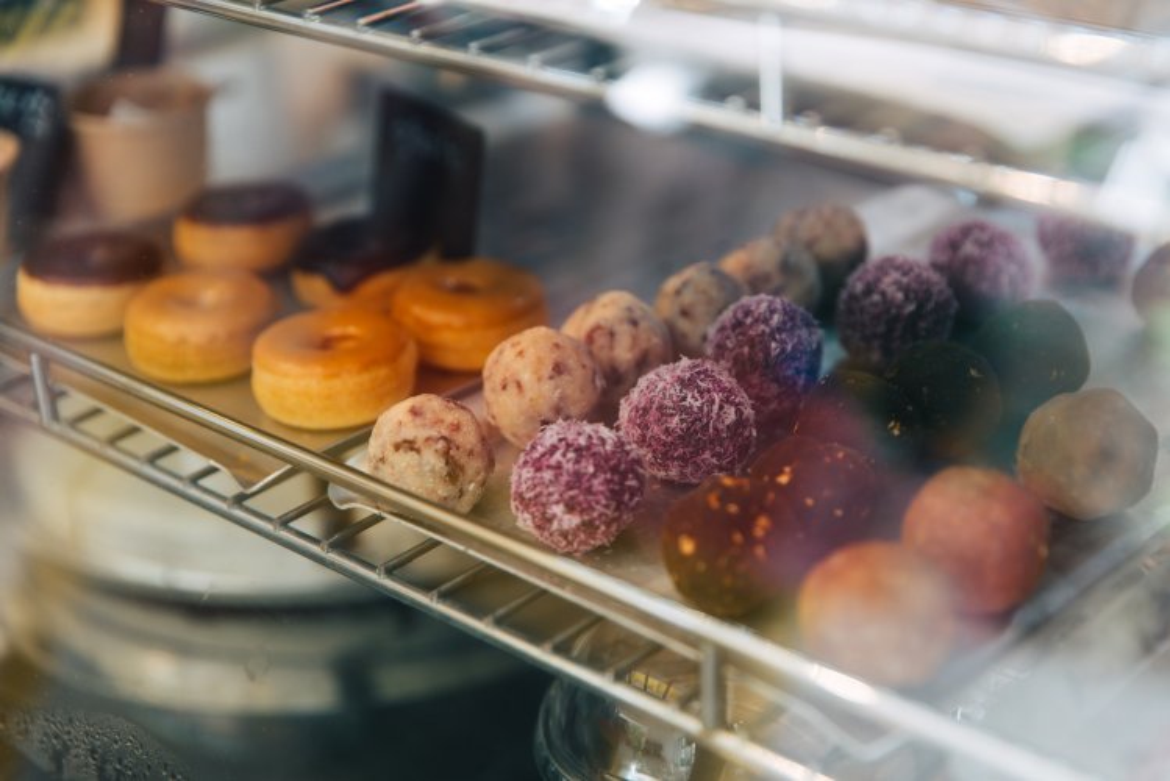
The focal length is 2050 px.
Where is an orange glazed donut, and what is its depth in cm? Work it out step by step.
Pixel: (331, 367)
Edge pixels: (252, 378), (417, 355)
Apparent span = √((417 − 252)² + (378 − 355)²) = 167 px
Physical span ≈ 5.9 cm
Depth = focal length × physical span ÷ apparent span = 2050 × 5.9 ÷ 167 = 72.4 cm
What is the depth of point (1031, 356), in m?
0.658
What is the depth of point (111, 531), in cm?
75.1
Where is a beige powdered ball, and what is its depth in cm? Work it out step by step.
Pixel: (431, 450)
Edge pixels: (375, 424), (486, 478)
Apparent span = √((486 − 375)² + (478 − 424)²) = 123 px
Physical span ≈ 3.7 cm
Depth = focal length × physical span ÷ apparent span = 2050 × 3.7 ÷ 123 = 61.7 cm
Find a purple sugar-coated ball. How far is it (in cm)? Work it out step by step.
Pixel: (689, 422)
Edge pixels: (620, 406), (755, 435)
Apparent span = √((755 − 620)² + (435 − 406)²) = 138 px
Physical span ≈ 4.1 cm
Depth = focal length × physical span ÷ apparent span = 2050 × 4.1 ÷ 138 = 60.9 cm
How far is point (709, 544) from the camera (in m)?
0.553
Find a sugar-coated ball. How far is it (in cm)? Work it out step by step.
Pixel: (980, 536)
Edge pixels: (931, 478), (1028, 595)
Apparent span = √((1028 − 931)² + (595 − 478)²) = 152 px
Physical span ≈ 4.1 cm
Depth = focal length × physical span ÷ apparent span = 2050 × 4.1 ÷ 152 = 55.3 cm
